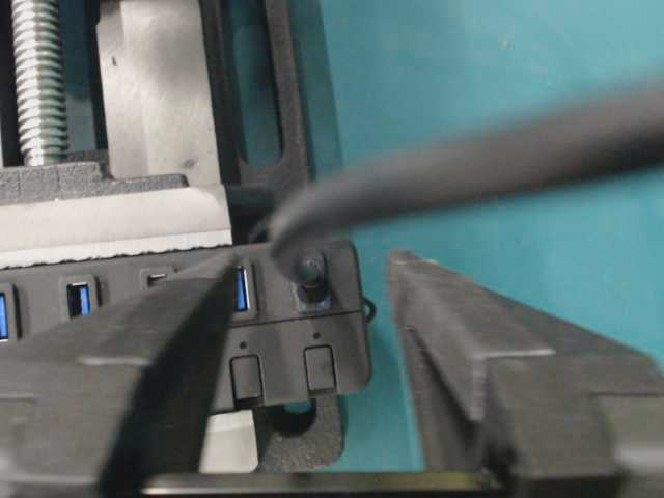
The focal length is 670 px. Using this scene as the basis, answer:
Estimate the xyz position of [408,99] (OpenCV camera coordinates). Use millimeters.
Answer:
(31, -60, 255)

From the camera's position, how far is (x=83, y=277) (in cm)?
17.9

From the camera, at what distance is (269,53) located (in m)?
0.25

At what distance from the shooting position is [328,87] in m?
0.25

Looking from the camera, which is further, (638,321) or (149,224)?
(638,321)

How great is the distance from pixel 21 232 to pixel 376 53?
14.4 cm

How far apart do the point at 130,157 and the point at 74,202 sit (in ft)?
0.11

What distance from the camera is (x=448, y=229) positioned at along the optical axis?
25.2cm

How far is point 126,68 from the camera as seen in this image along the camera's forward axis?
214 mm

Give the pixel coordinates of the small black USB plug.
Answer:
[310, 274]

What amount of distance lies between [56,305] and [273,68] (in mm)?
117

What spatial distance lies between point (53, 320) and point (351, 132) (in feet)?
0.41

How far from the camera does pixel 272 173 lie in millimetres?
235

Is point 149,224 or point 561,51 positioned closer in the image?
point 149,224

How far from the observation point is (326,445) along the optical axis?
0.23 metres

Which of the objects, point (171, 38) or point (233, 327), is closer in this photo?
point (233, 327)

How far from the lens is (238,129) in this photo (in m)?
0.24

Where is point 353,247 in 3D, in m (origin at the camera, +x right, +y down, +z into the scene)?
(0.007, -0.003, 0.192)
